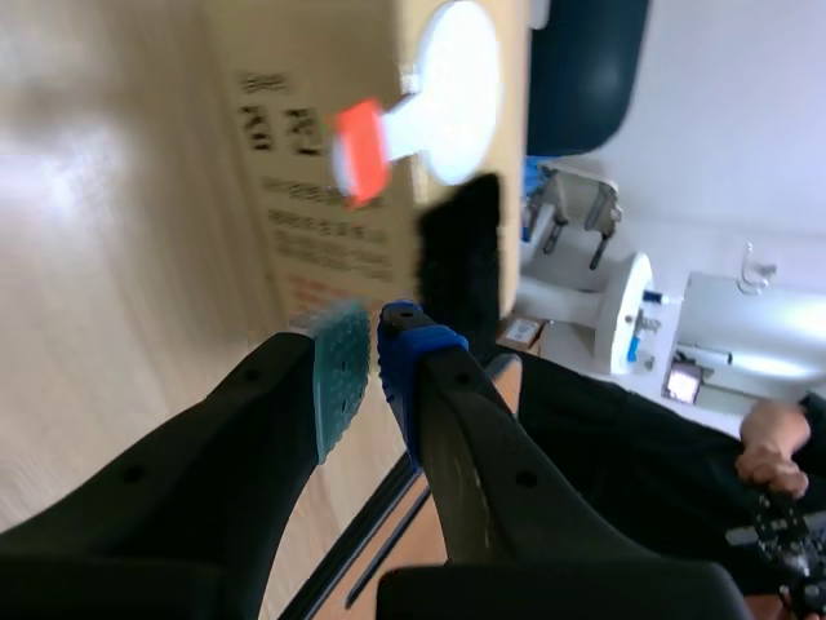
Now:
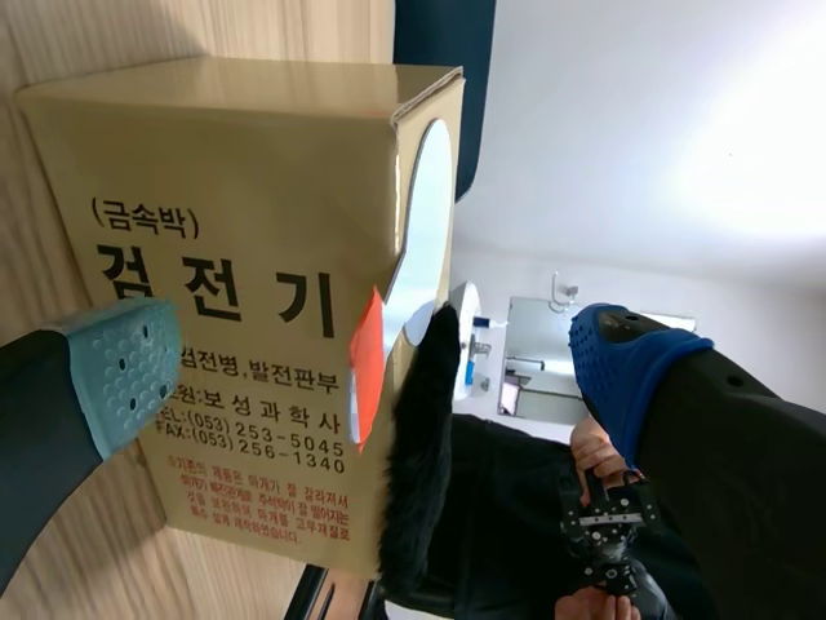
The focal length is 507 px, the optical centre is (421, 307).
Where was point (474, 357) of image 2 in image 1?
[640, 332]
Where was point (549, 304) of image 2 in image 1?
[737, 283]
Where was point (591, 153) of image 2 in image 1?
[803, 103]
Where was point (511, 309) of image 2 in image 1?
[690, 286]
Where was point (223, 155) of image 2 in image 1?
[304, 30]
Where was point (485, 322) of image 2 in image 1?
[657, 297]
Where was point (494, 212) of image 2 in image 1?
[677, 176]
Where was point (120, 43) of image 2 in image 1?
out of view
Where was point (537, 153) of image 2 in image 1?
[731, 106]
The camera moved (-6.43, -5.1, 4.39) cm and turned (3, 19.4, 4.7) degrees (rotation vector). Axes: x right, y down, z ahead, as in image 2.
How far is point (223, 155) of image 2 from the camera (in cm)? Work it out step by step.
Match in image 1: (304, 30)
Lens distortion: small
Corrected for the turn = (304, 30) rotated by (-3, -19.4, -4.7) degrees = (80, 42)
Shift in x = 80 - 223 = -143 px
Pixels from centre = 80 - 421 = -341 px
Depth = (focal length × move right - pixels from centre × move ahead) / shift = (507 × (-6.43) - (-341) × 4.39) / (-143) = (-3260.01 - (-1496.99)) / (-143) = -1763.02 / (-143) = 12.3 cm
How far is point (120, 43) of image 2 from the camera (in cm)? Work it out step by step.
Match in image 1: out of view, so can't triangulate
Estimated depth ≈ 16.1 cm
